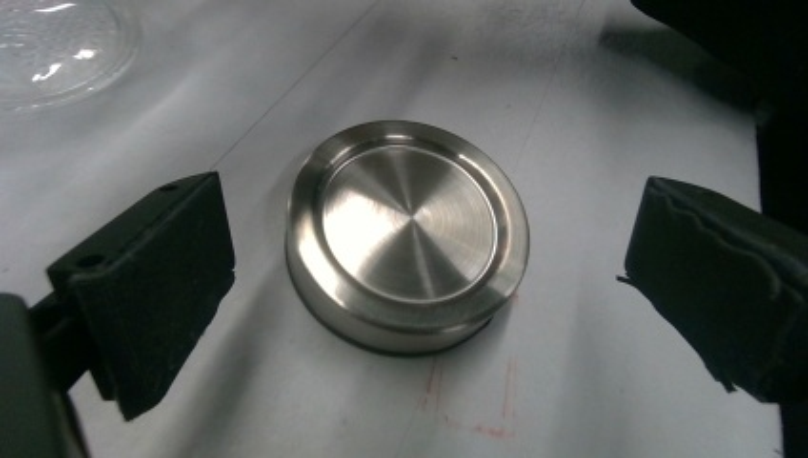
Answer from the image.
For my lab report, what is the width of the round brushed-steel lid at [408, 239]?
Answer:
roughly 7.0 cm
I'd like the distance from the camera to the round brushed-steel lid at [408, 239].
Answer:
roughly 11.7 cm
